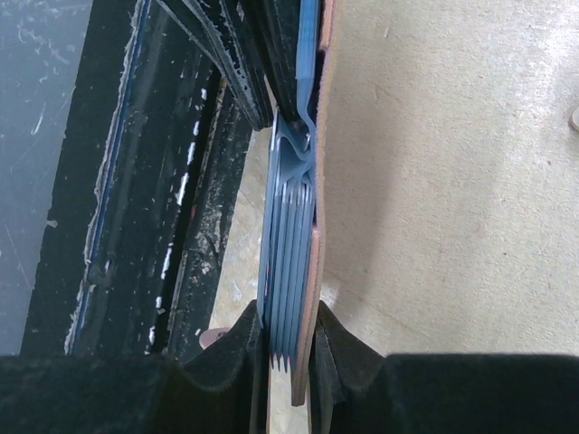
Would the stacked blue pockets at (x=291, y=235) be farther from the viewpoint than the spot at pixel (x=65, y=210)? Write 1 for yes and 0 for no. 0
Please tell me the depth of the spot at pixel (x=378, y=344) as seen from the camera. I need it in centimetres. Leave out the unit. 18.1
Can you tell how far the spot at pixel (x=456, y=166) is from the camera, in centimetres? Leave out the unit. 17.0
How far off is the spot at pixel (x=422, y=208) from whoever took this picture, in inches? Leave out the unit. 6.9
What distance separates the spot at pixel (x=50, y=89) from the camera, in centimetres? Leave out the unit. 28.5
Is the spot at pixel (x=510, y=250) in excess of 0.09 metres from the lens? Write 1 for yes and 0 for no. 1
